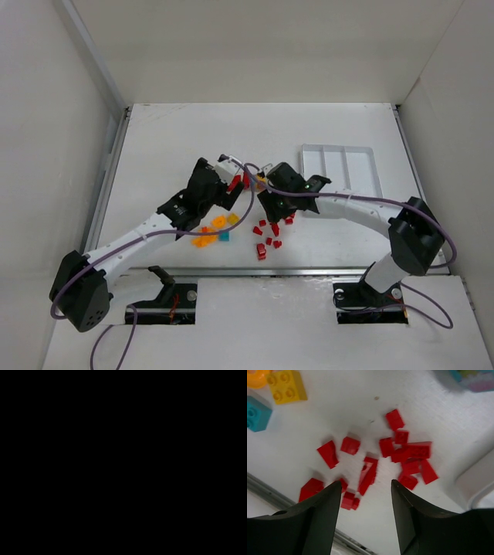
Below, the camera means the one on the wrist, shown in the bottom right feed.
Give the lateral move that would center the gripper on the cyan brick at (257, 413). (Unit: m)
left 0.131
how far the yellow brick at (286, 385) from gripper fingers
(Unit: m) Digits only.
0.137
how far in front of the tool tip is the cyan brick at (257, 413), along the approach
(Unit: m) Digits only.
0.082
